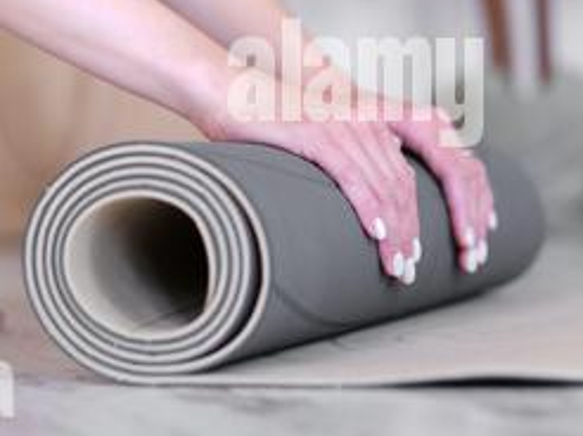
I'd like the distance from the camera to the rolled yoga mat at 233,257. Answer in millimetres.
1409 mm from the camera.
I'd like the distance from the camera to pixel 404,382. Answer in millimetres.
1408 mm from the camera.
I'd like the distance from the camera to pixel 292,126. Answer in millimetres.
1480 mm from the camera.
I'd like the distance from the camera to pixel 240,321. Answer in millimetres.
1417 mm from the camera.
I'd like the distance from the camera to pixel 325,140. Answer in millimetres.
1473 mm from the camera.
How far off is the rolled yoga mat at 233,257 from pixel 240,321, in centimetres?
It's about 3.8 cm.
